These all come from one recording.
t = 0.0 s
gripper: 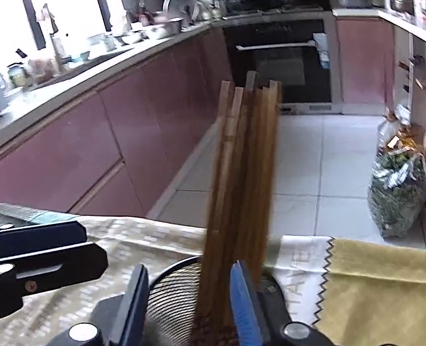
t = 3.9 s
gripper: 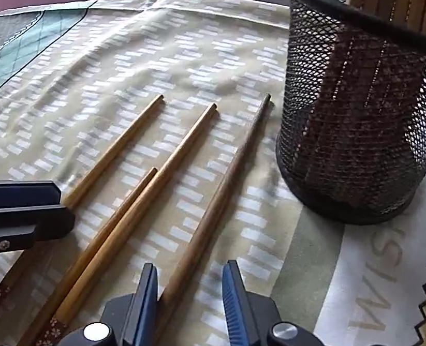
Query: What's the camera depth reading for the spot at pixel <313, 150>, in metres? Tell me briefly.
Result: Roughly 0.13 m.
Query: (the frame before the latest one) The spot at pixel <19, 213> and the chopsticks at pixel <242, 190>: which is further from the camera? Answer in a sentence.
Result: The spot at pixel <19, 213> is the more distant one.
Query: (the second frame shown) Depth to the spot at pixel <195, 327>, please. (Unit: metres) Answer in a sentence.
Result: I'd say 0.12 m.
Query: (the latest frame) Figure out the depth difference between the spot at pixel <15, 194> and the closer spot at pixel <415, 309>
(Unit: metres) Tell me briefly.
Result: 0.03 m more distance.
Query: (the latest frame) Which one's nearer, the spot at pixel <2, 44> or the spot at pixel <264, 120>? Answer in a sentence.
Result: Pretty sure it's the spot at pixel <264, 120>.
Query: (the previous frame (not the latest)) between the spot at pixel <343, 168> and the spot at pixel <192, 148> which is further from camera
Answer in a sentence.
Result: The spot at pixel <192, 148> is more distant.
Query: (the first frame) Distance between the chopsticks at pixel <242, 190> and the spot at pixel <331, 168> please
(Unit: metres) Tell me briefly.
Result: About 1.68 m apart.
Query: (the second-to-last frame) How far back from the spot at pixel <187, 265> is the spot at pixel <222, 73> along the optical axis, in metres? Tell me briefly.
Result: Something like 2.20 m.
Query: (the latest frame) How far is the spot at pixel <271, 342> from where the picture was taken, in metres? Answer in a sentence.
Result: It's about 0.08 m away.
